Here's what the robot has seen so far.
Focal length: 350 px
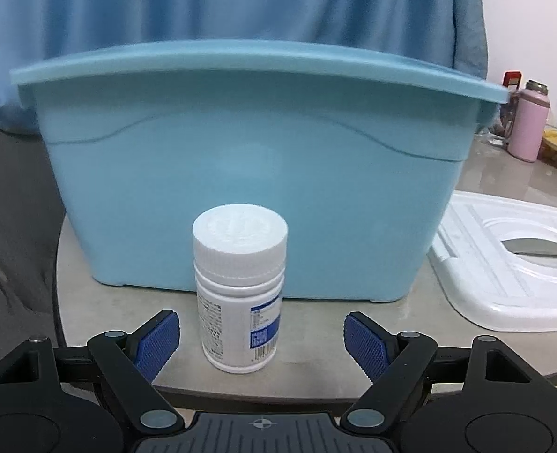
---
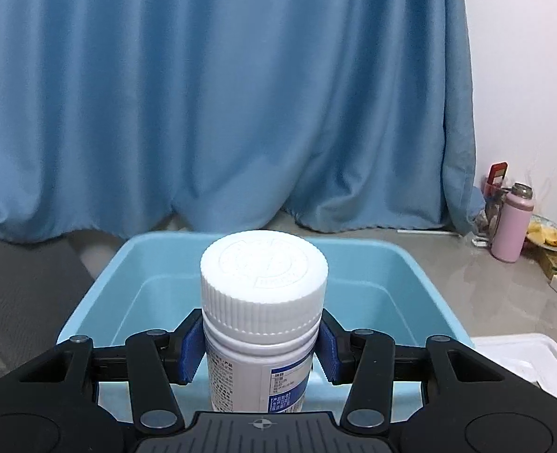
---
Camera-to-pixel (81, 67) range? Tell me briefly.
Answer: About 69.0 centimeters.
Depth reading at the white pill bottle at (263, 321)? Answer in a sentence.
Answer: The camera is 10.4 centimeters from the white pill bottle at (263, 321).
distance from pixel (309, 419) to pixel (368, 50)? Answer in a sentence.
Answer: It's about 82.1 centimeters.
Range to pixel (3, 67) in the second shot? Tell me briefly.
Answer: About 57.0 centimeters from the camera.
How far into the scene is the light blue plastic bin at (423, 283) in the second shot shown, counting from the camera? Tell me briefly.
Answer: About 32.4 centimeters from the camera.
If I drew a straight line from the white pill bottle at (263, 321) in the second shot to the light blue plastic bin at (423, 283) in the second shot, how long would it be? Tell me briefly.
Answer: 26.6 centimeters or so.
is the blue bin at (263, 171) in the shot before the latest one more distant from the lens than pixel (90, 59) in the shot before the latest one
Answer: yes
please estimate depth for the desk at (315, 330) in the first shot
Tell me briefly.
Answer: Maybe 23.2 centimeters.
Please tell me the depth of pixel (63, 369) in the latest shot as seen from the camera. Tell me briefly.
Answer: Looks like 7.8 centimeters.
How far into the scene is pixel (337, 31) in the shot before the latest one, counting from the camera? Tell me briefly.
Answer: Depth: 71.6 centimeters.
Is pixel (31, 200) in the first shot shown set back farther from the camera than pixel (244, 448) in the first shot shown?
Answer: yes
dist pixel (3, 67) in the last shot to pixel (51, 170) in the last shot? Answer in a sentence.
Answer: I get 29.6 centimeters.
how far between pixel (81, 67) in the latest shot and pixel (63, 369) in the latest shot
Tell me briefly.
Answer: Approximately 85.3 centimeters.
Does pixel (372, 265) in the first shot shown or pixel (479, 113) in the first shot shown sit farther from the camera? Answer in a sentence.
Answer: That's pixel (372, 265) in the first shot shown.
